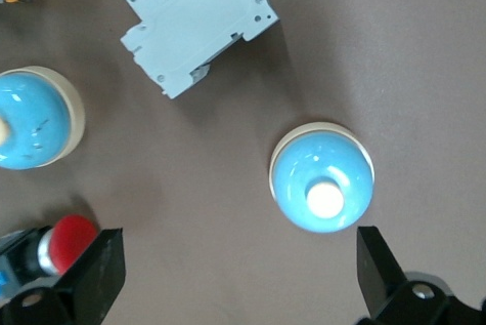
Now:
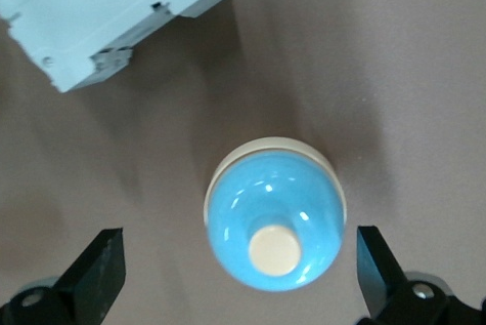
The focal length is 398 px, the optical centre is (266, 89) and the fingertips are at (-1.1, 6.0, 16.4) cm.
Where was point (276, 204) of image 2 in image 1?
[322, 169]
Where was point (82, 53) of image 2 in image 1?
[184, 71]
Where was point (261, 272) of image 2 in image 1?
[316, 216]
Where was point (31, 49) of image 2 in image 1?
[149, 70]
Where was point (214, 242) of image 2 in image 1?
[280, 199]
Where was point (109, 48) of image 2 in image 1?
[200, 66]
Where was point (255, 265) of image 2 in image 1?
[311, 211]
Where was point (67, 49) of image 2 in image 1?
[173, 69]
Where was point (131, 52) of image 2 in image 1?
[209, 66]
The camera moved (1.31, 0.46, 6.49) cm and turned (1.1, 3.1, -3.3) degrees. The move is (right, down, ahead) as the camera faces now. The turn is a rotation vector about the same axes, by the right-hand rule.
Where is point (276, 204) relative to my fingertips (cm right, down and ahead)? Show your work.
Same point in image 1: (322, 169)
Lens distortion: small
Corrected for the turn = (322, 169) rotated by (-1.1, -3.1, 3.3) degrees = (295, 179)
Disparity in y = 179 - 204 = -25 px
Pixels from centre = 179 - 89 = 90 px
Depth = (focal length · move down - pixels from centre · move ahead) / disparity = (398 · 0.46 - 90 · 6.49) / (-25) = (183.08 - 584.1) / (-25) = -401.02 / (-25) = 16.0 cm
Right of the camera = (x - centre x) · depth / focal length = (276 - 266) · 16.0 / 398 = 0.4 cm
Down from the camera = (y - centre y) · depth / focal length = (204 - 89) · 16.0 / 398 = 4.6 cm
From the fingertips = (right, down, depth) - fingertips = (0.4, 4.6, 16.0) - (-1.1, 6.0, 16.4) = (1.5, -1.4, -0.4) cm
Would closing now pinch that exact spot? maybe
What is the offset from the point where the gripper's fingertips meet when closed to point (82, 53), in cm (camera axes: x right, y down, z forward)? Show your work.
Same point in image 1: (184, 71)
Lens distortion: small
Corrected for the turn = (184, 71) rotated by (-1.1, -3.1, 3.3) degrees = (162, 73)
Disparity in x = 162 - 82 = 80 px
Pixels from centre = 162 - 266 = -104 px
Depth = (focal length · move right - pixels from centre · move ahead) / disparity = (398 · 1.31 - (-104) · 6.49) / 80 = (521.38 - (-674.96)) / 80 = 1196.34 / 80 = 15.0 cm
Right of the camera = (x - centre x) · depth / focal length = (82 - 266) · 15.0 / 398 = -6.9 cm
Down from the camera = (y - centre y) · depth / focal length = (53 - 89) · 15.0 / 398 = -1.4 cm
From the fingertips = (right, down, depth) - fingertips = (-6.9, -1.4, 15.0) - (-1.1, 6.0, 16.4) = (-5.8, -7.4, -1.4) cm
Would closing now pinch that exact spot? no
